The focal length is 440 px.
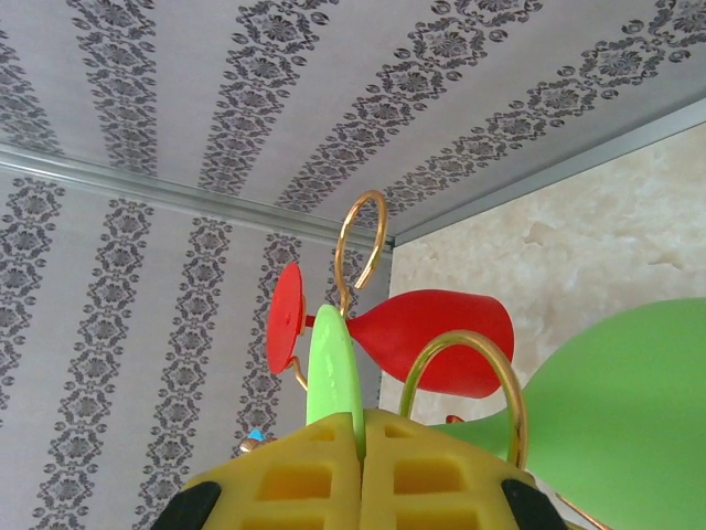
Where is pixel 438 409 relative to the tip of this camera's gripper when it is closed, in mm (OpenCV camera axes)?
(122, 165, 531)

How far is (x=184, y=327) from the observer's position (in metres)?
0.745

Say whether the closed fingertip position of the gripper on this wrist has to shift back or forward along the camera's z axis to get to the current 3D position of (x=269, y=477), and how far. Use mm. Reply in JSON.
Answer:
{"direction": "back", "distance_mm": 25}

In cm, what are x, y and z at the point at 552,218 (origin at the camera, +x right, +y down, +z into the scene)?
(22.7, -5.9, 49.3)

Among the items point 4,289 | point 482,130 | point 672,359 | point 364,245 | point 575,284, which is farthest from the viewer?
point 364,245

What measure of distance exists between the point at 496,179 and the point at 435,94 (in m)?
0.205

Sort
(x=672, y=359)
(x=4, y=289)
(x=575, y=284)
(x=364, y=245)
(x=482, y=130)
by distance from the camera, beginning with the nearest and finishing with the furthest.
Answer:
1. (x=672, y=359)
2. (x=575, y=284)
3. (x=482, y=130)
4. (x=4, y=289)
5. (x=364, y=245)

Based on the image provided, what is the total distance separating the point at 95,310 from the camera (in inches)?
27.29

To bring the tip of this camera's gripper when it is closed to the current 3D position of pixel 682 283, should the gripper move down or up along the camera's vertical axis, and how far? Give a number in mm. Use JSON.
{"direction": "up", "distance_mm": 24}

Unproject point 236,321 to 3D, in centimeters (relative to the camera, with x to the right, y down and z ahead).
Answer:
(-21.0, 9.4, 78.1)

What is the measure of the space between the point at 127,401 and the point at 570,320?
0.658 metres

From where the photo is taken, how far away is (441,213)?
2.440 ft

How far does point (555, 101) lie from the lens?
420mm

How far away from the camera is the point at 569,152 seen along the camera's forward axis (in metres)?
0.504

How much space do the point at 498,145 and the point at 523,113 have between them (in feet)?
0.224

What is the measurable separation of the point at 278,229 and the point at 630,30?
2.048ft

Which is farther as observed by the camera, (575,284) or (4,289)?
(4,289)

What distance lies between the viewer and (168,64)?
43.6 centimetres

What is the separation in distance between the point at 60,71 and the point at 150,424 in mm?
524

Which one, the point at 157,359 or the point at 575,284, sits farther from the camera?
the point at 157,359

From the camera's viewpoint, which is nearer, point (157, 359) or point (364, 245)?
point (157, 359)

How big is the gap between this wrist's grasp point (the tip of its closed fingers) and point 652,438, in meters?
0.075

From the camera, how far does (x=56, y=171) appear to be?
689mm

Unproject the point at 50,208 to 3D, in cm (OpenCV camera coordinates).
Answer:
(-48.5, -9.8, 68.8)

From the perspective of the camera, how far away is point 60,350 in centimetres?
66.6

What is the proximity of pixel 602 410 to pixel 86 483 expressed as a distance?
77.7 centimetres

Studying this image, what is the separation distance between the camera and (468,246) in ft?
2.058
